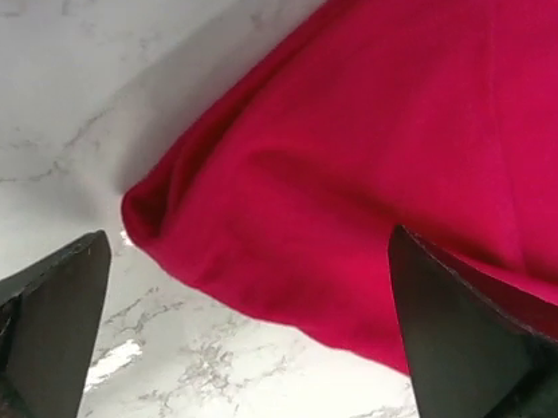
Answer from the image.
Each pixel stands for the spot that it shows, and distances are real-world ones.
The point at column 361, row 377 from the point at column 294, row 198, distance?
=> roughly 14.9 cm
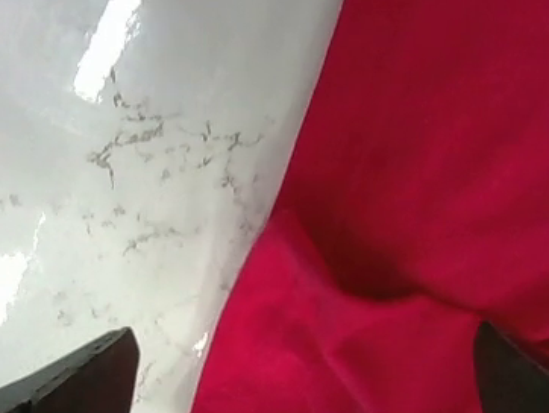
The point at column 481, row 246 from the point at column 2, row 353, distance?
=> roughly 16.8 cm
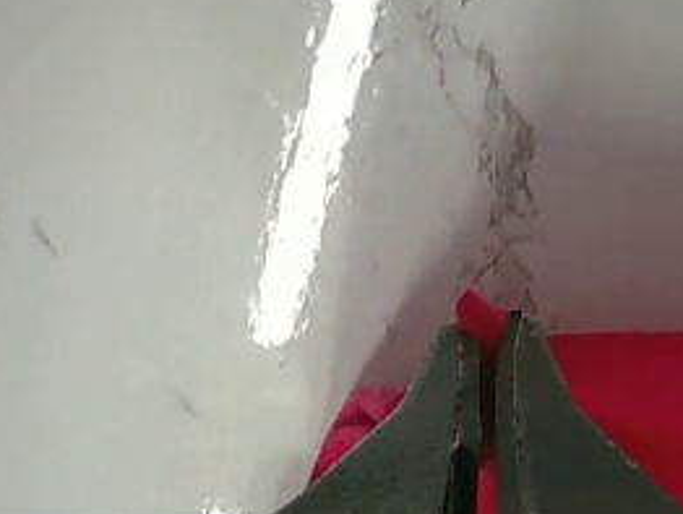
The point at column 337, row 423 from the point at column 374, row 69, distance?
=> roughly 7.9 cm
